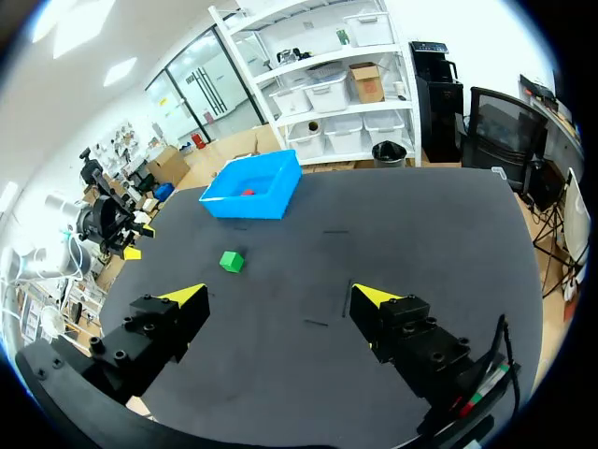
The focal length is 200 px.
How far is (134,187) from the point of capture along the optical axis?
291.8cm

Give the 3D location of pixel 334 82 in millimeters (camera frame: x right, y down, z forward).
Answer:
(294, -860, 1017)

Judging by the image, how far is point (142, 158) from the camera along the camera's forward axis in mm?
3053

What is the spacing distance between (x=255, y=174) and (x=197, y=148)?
416.2 centimetres

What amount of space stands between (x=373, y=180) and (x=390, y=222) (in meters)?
0.122

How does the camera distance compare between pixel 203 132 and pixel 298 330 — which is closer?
pixel 298 330

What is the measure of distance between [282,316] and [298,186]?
299 millimetres

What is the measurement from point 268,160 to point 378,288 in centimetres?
40.3

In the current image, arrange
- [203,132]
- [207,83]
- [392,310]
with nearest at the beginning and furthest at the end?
1. [392,310]
2. [207,83]
3. [203,132]

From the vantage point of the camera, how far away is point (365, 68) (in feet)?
2.940

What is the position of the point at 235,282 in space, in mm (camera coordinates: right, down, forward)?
(-97, 121, 349)

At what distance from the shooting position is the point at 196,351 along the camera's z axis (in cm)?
26.9

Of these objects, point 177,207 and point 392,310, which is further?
point 177,207

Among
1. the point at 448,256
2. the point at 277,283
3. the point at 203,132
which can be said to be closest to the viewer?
the point at 448,256

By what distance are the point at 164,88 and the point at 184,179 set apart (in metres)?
2.354

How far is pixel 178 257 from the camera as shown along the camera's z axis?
46.9 cm

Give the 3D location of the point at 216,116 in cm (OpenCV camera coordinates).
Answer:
(-144.5, -206.6, 345.0)

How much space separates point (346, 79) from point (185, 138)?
13.605ft

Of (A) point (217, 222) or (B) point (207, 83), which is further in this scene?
(B) point (207, 83)

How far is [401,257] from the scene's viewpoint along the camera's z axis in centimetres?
25.8

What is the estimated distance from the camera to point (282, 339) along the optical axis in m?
0.246

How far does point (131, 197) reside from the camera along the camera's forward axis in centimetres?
286.3

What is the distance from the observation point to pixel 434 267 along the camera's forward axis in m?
0.221
